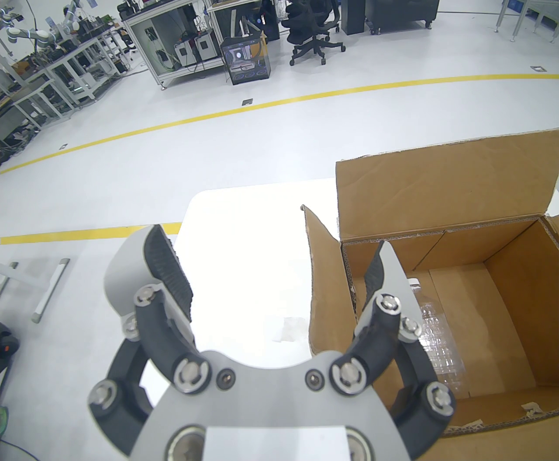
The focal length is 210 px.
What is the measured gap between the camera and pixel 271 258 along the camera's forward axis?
507mm

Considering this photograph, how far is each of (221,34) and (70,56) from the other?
2816mm

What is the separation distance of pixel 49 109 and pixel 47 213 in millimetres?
3134

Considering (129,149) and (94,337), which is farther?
(129,149)

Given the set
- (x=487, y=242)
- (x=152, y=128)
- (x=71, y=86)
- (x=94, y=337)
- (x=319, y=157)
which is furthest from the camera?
(x=71, y=86)

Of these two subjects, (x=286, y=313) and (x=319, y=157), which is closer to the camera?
(x=286, y=313)

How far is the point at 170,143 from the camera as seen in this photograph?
6.887 ft

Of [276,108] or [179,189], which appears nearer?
[179,189]

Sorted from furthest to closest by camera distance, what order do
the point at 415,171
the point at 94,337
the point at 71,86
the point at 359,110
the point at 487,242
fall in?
the point at 71,86, the point at 359,110, the point at 94,337, the point at 487,242, the point at 415,171

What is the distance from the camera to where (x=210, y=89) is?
8.540 ft

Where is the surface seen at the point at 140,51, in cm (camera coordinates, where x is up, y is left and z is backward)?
(244.3, 176.0, -260.5)

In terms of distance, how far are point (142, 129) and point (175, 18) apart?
1.69m

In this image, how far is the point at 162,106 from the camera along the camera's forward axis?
8.616 feet

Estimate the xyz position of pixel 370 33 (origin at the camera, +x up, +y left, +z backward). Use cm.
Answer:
(275.5, -135.4, -268.2)

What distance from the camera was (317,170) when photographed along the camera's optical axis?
1.50 metres

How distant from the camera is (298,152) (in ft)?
5.39

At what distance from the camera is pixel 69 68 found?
122.25 inches

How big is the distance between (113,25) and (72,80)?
5.433 ft

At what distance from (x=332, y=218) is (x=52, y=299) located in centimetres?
195.7

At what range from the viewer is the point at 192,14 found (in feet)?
8.79

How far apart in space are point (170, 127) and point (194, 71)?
3.698 ft

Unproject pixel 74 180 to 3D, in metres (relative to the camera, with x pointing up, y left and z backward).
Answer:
(0.572, 2.142, -2.139)

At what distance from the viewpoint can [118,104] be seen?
305.9cm
